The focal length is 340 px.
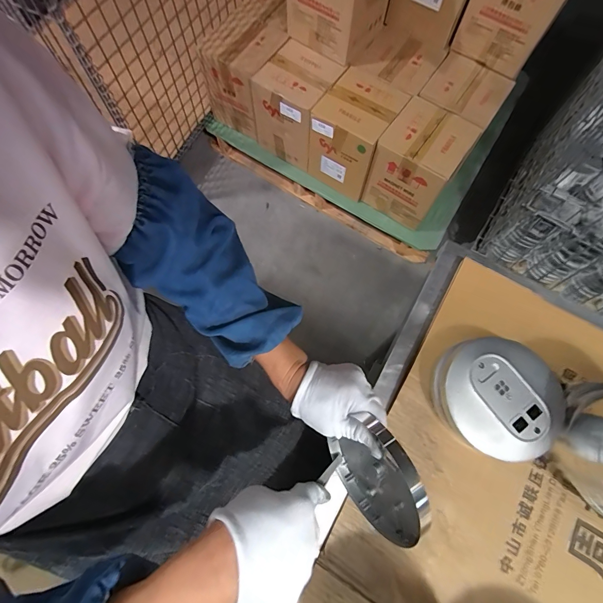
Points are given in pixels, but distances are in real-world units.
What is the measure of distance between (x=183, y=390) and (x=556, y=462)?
0.444 m

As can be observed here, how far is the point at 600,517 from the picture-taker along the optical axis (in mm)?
373

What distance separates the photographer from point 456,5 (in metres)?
0.946

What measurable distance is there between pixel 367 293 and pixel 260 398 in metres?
0.800

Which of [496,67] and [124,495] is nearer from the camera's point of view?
[124,495]

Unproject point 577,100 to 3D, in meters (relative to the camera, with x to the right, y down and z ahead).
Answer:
(0.826, -0.602, 1.004)

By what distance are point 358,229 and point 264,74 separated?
1.884ft

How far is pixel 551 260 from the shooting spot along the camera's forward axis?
0.994 metres

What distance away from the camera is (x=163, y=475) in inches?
15.36

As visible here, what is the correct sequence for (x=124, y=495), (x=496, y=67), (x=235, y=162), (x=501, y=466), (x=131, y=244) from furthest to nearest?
(x=235, y=162) → (x=496, y=67) → (x=501, y=466) → (x=124, y=495) → (x=131, y=244)

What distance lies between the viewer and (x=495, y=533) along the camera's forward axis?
0.372 meters

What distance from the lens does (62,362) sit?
21.4 centimetres

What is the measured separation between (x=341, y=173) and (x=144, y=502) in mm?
1019

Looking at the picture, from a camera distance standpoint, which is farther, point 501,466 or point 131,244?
point 501,466

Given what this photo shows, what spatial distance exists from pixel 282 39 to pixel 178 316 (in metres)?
1.051

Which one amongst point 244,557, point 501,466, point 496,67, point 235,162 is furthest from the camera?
point 235,162

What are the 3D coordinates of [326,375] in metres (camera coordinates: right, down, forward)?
(0.026, 0.077, 0.350)

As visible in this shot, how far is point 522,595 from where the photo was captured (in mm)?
352

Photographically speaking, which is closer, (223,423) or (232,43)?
(223,423)

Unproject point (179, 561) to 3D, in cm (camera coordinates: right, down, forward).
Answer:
(-8.5, 18.1, 23.4)

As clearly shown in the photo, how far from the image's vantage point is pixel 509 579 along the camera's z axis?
35.7 centimetres

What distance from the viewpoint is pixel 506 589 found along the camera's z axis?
35.4 cm

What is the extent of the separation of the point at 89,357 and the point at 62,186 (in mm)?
110
